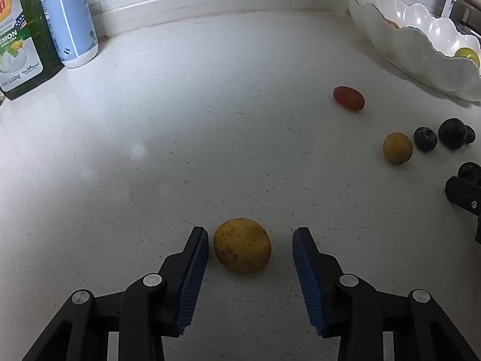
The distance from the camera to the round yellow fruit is ten centimetres.
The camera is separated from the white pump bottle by nineteen centimetres.
